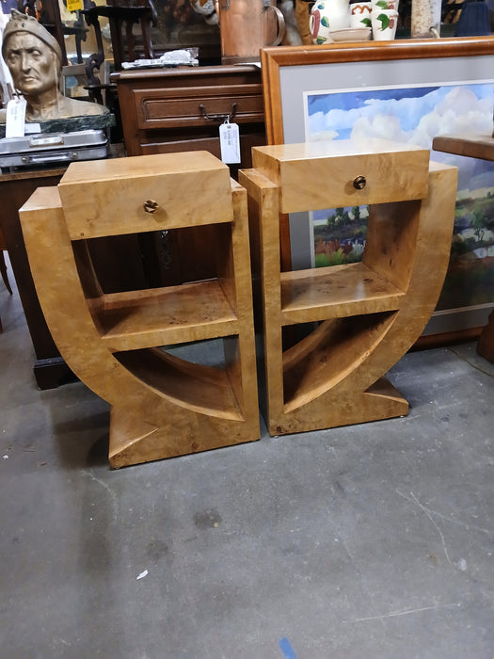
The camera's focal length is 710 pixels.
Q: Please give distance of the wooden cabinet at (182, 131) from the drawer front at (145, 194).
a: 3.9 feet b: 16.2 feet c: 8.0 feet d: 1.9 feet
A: d
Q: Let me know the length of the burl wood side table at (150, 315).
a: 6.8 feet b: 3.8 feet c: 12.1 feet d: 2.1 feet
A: d
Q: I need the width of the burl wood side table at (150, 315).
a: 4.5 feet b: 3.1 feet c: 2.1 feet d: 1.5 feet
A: d
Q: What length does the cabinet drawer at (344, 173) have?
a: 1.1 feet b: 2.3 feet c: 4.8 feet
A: a
